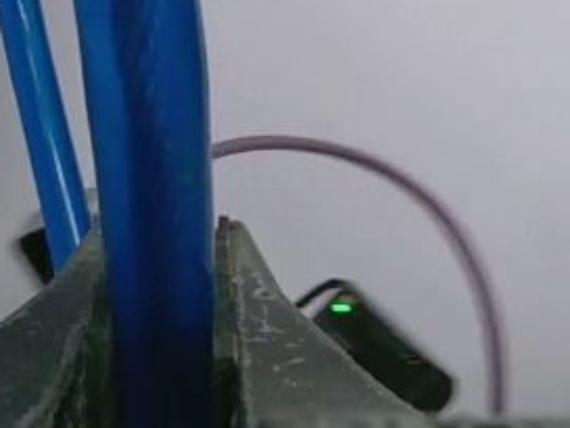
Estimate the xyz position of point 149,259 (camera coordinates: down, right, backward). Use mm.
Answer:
(5, -15, -100)

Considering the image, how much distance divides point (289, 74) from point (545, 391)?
1.248 ft

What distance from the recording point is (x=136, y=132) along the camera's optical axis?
9.2 centimetres

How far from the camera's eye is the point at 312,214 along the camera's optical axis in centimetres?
81.8

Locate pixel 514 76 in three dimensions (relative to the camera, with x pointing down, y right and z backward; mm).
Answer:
(-126, 207, -824)

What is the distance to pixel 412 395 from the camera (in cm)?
38.1

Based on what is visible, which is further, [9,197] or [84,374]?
[9,197]

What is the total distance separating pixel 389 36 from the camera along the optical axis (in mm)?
799

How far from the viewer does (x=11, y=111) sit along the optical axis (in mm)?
758

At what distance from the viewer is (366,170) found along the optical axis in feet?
2.688

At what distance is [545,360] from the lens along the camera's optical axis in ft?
2.849

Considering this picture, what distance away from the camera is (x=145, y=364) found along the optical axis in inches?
4.16

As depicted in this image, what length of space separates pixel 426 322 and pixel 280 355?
0.777 metres

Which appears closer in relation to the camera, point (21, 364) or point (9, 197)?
point (21, 364)

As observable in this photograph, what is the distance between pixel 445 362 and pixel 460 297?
0.061 meters

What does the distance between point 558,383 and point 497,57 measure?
12.10 inches

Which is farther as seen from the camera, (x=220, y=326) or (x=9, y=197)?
(x=9, y=197)
